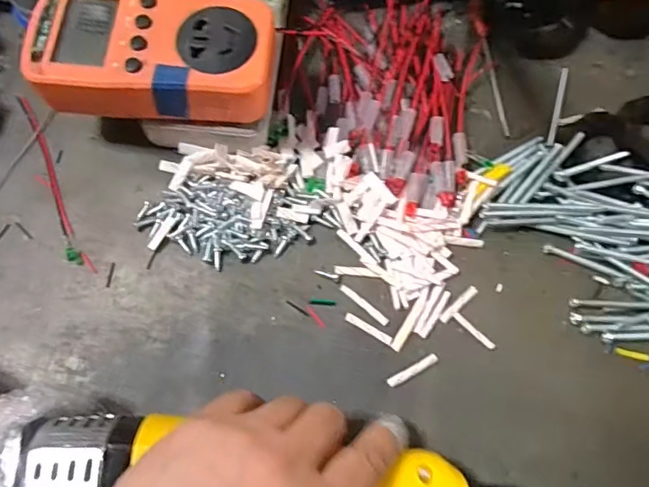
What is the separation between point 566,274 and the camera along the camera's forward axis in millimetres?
306

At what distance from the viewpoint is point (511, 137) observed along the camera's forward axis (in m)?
0.330

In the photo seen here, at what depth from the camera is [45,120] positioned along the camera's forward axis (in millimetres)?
314

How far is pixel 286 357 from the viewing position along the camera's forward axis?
27.7cm

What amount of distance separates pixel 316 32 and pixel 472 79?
0.352 ft

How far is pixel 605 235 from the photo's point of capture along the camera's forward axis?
308 mm

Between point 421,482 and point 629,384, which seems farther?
point 629,384

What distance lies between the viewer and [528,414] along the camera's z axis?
27.7 centimetres

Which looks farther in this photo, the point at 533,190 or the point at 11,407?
the point at 533,190

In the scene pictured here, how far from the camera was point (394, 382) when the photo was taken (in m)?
0.274

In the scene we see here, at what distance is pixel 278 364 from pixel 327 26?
0.735ft

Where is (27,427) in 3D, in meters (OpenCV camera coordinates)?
(-0.132, 0.082, 0.212)

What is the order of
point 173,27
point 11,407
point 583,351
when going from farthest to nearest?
point 583,351, point 173,27, point 11,407

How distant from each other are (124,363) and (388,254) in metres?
0.160

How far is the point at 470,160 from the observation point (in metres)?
0.318

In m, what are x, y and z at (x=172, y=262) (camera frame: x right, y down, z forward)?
(-0.089, 0.011, 0.289)

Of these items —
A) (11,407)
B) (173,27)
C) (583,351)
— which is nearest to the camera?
(11,407)

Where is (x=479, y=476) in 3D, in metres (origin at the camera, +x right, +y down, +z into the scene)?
(0.078, 0.119, 0.263)

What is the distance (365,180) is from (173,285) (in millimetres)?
129

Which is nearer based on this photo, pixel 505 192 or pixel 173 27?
pixel 173 27

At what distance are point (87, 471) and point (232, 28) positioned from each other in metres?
0.224

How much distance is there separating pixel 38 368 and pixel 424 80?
283 millimetres

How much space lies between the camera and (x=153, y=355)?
0.886 ft
